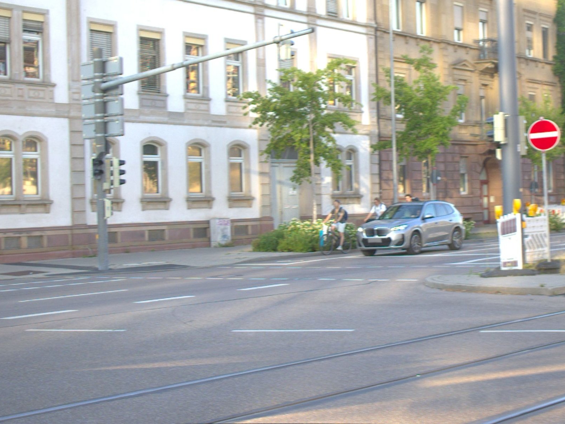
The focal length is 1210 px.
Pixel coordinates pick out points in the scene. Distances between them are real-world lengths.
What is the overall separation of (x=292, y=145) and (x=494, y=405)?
113 ft

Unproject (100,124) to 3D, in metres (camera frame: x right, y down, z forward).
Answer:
(-5.23, -2.49, 34.68)

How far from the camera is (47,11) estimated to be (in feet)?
123

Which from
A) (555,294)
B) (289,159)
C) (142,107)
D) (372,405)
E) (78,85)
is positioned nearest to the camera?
(372,405)

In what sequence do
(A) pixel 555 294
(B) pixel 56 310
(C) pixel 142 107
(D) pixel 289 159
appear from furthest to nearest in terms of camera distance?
1. (D) pixel 289 159
2. (C) pixel 142 107
3. (B) pixel 56 310
4. (A) pixel 555 294

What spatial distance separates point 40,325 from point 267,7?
1261 inches

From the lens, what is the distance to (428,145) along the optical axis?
50.6 meters

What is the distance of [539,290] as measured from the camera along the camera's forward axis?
18.0 meters

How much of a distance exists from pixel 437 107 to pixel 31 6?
18250 millimetres

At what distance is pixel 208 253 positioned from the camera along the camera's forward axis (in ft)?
129

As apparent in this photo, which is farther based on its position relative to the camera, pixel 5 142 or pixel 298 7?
pixel 298 7

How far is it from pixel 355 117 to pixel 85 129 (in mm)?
10320

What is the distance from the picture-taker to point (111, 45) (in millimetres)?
40115

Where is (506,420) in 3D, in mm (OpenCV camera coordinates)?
(1511, 1397, 8182)

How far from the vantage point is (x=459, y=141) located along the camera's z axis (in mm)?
48788

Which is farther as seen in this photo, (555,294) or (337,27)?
(337,27)

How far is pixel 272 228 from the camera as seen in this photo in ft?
154

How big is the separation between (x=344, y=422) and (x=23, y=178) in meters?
29.8

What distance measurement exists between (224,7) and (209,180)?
6.37 metres

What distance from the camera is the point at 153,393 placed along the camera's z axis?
9.91m

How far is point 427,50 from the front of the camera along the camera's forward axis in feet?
187

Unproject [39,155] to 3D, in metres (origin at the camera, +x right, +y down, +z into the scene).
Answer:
(-7.52, -1.73, 37.34)

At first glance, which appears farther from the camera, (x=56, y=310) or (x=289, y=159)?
(x=289, y=159)
